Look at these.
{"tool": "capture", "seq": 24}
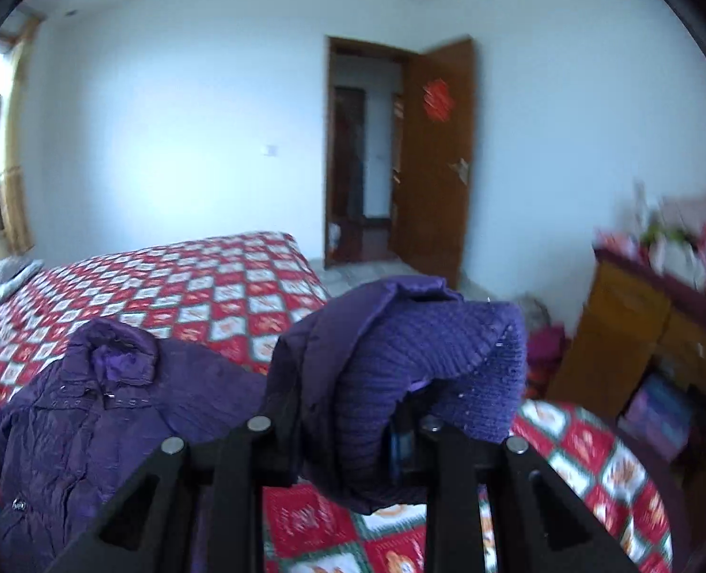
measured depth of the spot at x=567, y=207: 119.3 cm
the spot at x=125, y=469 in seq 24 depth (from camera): 22.8 cm
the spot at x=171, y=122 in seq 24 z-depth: 160.0 cm
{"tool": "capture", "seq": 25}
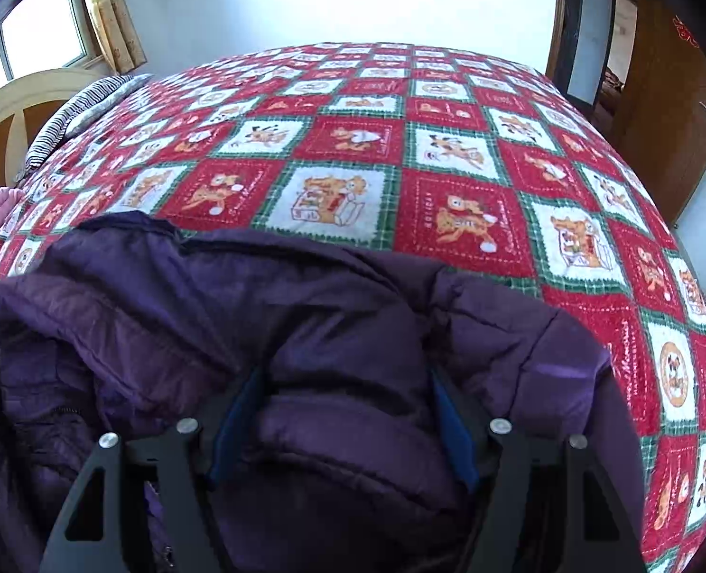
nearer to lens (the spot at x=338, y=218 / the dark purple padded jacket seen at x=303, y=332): the dark purple padded jacket seen at x=303, y=332
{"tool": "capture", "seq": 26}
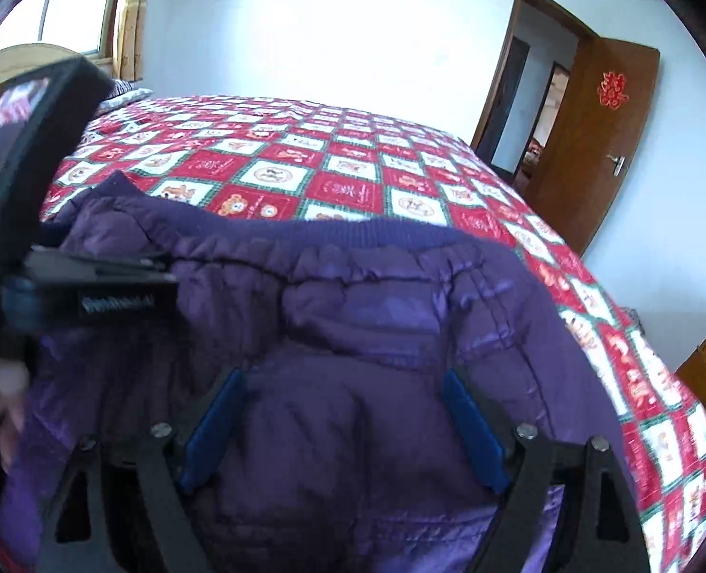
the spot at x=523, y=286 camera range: 14.9 cm
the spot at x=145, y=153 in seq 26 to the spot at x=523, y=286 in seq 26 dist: 57.7 cm
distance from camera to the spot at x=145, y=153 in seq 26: 38.2 cm
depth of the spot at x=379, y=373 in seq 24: 7.9 cm
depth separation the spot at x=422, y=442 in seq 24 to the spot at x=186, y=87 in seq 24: 145.1 cm
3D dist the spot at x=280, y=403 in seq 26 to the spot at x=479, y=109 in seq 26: 236.8 cm
